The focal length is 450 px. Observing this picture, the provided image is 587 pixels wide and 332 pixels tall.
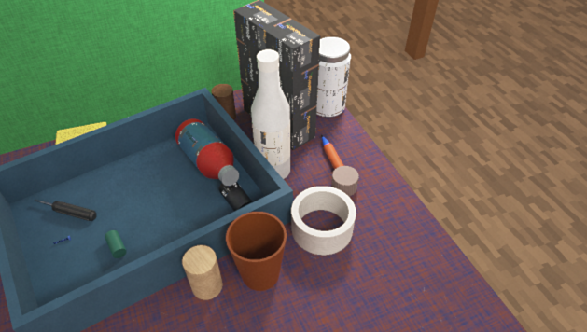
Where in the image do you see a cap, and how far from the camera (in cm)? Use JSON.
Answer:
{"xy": [345, 179], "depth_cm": 73.6}

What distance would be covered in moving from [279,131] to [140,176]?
0.896 feet

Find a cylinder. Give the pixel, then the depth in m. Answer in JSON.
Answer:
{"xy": [225, 98], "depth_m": 0.832}

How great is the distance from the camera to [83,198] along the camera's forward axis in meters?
0.743

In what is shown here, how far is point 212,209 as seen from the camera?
72.7cm

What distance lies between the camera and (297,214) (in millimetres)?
663

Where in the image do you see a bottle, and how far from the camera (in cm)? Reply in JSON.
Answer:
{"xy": [206, 151], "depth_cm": 71.0}

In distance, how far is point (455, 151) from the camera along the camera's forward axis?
2.125 metres

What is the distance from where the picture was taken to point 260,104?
66.4 centimetres

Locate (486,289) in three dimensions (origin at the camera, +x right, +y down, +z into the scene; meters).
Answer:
(0.272, 0.174, 0.634)

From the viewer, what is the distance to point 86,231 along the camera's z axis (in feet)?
2.282

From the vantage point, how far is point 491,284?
5.423 ft

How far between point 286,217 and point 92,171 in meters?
0.367

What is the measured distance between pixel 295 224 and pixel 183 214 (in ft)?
0.636

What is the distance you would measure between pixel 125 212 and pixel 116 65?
587mm

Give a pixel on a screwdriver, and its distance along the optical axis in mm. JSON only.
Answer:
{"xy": [71, 210], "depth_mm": 703}

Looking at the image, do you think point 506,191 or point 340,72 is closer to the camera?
point 340,72

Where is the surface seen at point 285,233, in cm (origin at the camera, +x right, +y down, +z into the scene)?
(-1.1, 8.8, 57.8)

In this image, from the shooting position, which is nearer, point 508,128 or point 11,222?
point 11,222

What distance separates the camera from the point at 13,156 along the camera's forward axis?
816mm
